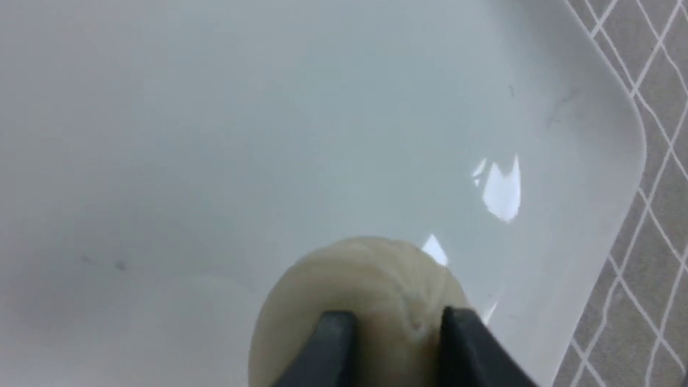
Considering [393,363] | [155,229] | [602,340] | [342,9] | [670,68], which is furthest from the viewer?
[670,68]

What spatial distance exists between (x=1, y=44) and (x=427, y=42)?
13.0 cm

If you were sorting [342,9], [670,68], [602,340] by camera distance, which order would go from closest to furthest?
[342,9], [602,340], [670,68]

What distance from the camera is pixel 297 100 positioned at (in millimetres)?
176

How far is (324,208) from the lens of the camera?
0.175 metres

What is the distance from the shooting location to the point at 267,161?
16.6cm

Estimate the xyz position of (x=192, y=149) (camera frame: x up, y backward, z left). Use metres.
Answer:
(0.010, -0.153, 0.035)

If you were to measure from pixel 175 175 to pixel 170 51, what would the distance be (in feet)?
0.097

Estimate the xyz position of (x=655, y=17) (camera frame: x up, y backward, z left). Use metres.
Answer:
(0.096, -0.352, -0.170)

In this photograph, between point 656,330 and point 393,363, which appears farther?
point 656,330

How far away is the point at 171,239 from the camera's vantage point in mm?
145

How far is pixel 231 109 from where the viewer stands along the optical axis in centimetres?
16.2

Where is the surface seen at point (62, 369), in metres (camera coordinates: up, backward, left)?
(-0.033, -0.125, 0.052)

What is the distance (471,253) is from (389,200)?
0.128 ft

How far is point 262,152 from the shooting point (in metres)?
0.165

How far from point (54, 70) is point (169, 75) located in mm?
26

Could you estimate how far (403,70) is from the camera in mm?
206

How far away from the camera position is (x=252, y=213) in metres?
0.160

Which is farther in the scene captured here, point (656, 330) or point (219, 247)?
point (656, 330)

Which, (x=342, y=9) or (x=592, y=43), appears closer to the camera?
(x=342, y=9)

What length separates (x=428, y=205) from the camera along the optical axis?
0.203 meters

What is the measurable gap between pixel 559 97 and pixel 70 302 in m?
0.202

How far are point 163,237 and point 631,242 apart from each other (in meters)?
0.222
